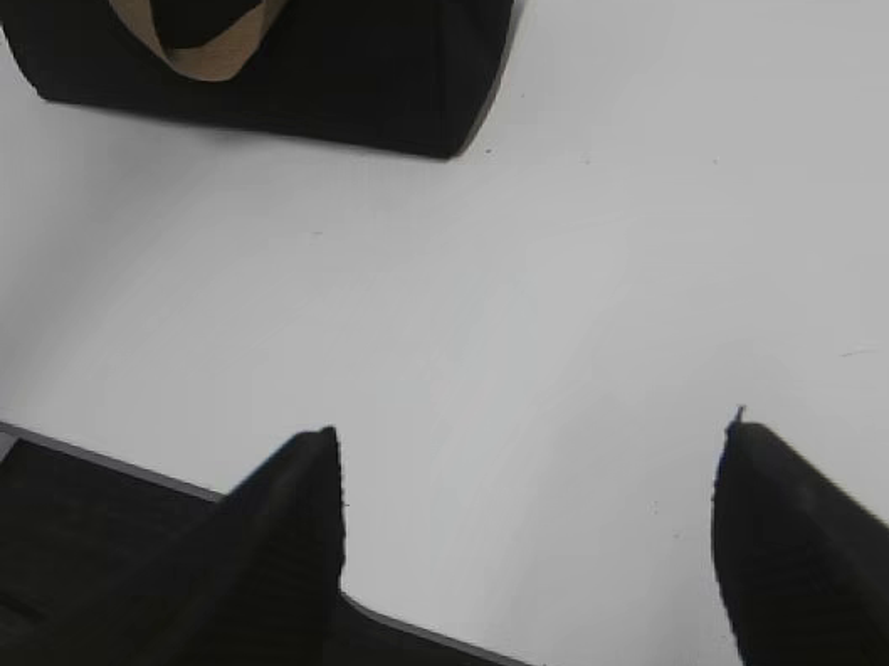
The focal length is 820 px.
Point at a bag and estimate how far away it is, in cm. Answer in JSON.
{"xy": [336, 51], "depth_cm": 40.5}
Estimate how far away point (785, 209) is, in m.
0.419
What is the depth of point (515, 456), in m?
0.345
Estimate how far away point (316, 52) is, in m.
0.407
